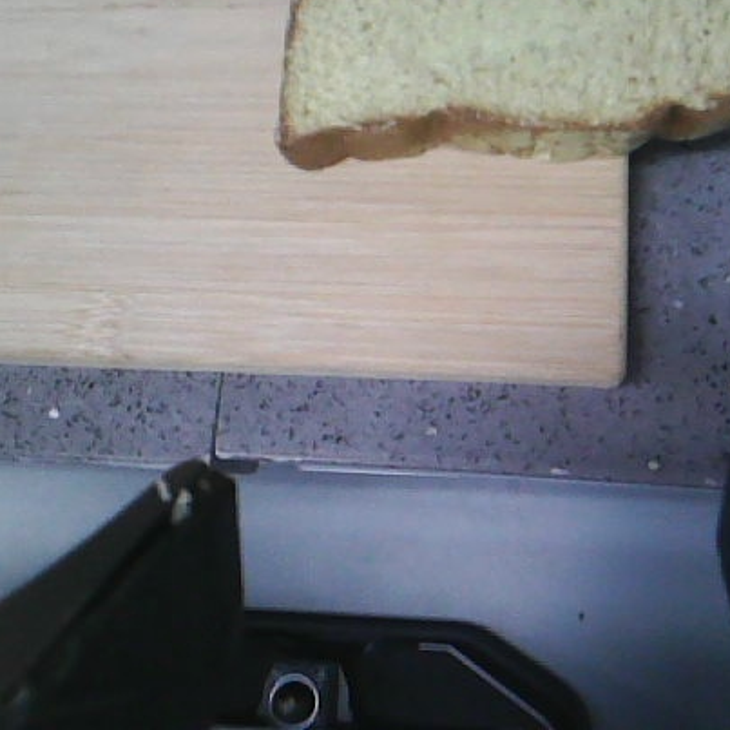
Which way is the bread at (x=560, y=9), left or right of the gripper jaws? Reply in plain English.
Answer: Horizontally, the bread at (x=560, y=9) is offset from the gripper to the right.
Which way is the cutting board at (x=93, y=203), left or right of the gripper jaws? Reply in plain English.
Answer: Horizontally, the cutting board at (x=93, y=203) is offset from the gripper to the left.
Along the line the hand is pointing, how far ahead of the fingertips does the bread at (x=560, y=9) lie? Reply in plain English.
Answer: Along where the gripper points, the separation between its tips and the bread at (x=560, y=9) is 150 millimeters.
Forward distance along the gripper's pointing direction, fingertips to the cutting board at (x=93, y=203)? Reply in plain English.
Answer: In the gripper's forward direction, the gap from the tips to the cutting board at (x=93, y=203) measures 149 millimeters.
